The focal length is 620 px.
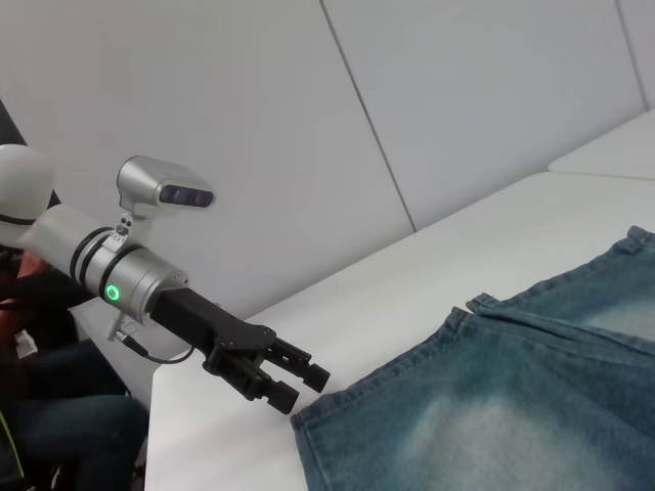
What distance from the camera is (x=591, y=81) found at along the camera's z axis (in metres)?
0.86

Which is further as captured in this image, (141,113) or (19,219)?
(141,113)

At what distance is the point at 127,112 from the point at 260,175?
0.17 meters

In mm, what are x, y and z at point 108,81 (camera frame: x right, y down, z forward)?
(-257, -189, 714)

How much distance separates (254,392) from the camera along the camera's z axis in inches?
17.63

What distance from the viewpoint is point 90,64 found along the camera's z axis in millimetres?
705

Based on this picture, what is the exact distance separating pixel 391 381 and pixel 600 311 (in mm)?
167

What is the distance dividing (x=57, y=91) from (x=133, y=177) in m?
0.30

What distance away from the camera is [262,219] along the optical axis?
0.80 m

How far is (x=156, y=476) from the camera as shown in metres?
0.53

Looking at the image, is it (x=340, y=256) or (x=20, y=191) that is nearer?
(x=20, y=191)

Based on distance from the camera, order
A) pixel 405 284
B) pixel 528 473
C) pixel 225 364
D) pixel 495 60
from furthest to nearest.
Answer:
pixel 495 60
pixel 405 284
pixel 225 364
pixel 528 473

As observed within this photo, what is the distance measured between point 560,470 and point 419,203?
21.05 inches

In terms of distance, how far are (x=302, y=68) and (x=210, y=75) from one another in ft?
0.37

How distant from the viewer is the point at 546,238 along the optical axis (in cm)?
63.5

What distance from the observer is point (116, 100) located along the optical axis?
721mm

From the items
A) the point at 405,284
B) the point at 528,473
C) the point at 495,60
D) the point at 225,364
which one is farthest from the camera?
the point at 495,60

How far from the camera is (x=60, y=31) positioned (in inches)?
27.16

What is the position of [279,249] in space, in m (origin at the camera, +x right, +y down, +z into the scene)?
(-0.071, 0.003, 0.812)

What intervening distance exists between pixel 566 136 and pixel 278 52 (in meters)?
0.42

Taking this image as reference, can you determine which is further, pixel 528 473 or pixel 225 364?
pixel 225 364

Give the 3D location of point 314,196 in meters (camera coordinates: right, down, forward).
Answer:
(-0.025, -0.065, 0.806)

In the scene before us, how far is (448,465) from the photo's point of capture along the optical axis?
380 millimetres
